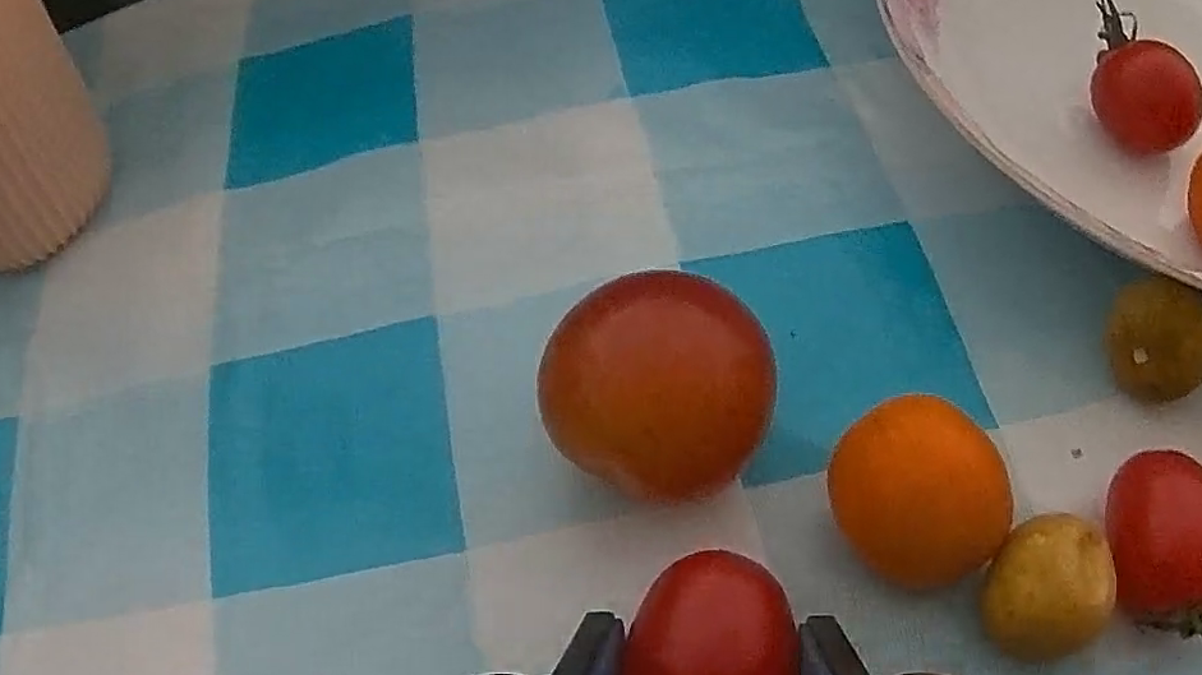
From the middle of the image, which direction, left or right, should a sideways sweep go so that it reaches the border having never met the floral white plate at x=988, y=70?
Left
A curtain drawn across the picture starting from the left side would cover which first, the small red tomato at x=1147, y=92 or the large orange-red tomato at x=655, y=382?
The large orange-red tomato
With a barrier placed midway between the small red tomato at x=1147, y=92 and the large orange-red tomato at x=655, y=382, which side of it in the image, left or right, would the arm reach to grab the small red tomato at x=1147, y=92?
Right
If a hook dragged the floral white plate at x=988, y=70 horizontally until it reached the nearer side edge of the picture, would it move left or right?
Right
